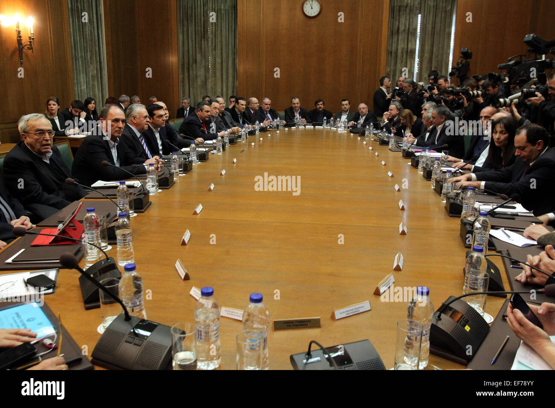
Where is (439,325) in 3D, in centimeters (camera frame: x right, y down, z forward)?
(45, 34, 123)

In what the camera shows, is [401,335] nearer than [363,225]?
Yes

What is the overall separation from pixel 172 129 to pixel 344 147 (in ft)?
6.84

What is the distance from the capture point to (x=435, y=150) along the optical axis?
204 inches

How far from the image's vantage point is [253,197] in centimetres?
288

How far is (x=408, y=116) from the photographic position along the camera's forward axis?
6.47 meters

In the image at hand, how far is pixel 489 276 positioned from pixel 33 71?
649 centimetres

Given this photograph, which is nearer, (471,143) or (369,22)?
(471,143)

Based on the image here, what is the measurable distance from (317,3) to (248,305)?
9.16 meters

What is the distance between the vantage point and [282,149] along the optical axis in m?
5.02

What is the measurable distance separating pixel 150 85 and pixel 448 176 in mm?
7815

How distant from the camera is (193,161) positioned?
4.09 metres

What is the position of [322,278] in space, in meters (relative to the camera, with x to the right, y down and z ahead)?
(0.17, 0.29, 1.71)

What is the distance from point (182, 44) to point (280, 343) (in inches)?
375

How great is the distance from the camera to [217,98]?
7500mm

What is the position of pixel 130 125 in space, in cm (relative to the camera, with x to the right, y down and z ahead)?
(-137, -73, 417)

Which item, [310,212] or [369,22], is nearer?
[310,212]

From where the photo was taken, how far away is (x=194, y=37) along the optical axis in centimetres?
968

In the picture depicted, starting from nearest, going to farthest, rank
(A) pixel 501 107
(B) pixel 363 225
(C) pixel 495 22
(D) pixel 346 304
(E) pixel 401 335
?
1. (E) pixel 401 335
2. (D) pixel 346 304
3. (B) pixel 363 225
4. (A) pixel 501 107
5. (C) pixel 495 22

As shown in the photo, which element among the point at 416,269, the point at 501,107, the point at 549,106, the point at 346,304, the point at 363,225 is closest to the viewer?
the point at 346,304

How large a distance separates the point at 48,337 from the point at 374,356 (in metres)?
0.90

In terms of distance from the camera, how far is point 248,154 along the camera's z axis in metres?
4.60
